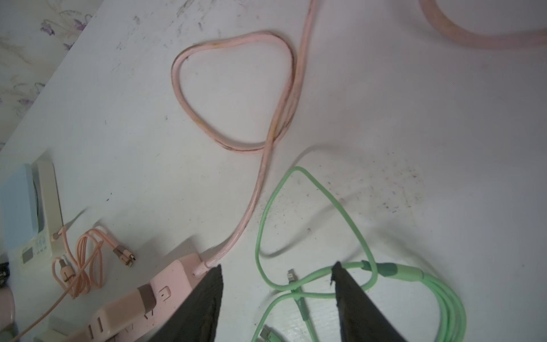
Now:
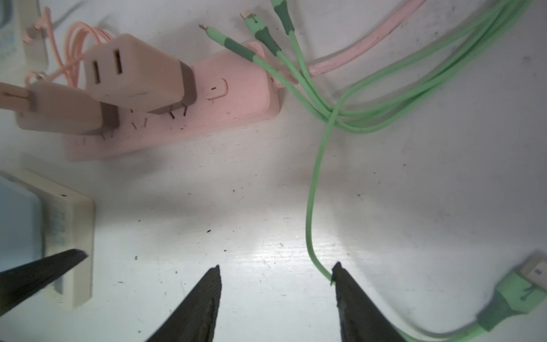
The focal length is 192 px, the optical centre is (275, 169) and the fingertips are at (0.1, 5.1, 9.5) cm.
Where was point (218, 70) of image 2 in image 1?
[163, 281]
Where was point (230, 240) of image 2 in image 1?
out of view
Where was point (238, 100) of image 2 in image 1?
[177, 297]
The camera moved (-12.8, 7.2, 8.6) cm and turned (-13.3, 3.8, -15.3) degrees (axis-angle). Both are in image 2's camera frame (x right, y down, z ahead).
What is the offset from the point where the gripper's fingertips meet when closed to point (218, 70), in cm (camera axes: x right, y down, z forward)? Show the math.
In image 1: (163, 281)
Lens distortion: small, but non-square pixels can throw off triangulation
Depth by eye ≈ 13.4 cm
Right of the camera ≈ -4.0 cm
Down from the camera ≈ -6.5 cm
From the fingertips = (right, down, depth) − fingertips = (-4.0, -6.5, 13.4) − (0.1, 5.1, 9.5) = (-4.1, -11.6, 3.9) cm
Between the fingers? no
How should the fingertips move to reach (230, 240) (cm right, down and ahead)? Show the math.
In image 1: out of view, so can't triangulate
Depth by eye ≈ 17.4 cm
Right of the camera ≈ -4.0 cm
Down from the camera ≈ 5.9 cm
From the fingertips = (right, down, depth) − fingertips = (-4.0, 5.9, 17.4) − (0.1, 5.1, 9.5) = (-4.1, 0.8, 7.9) cm
Between the fingers? no
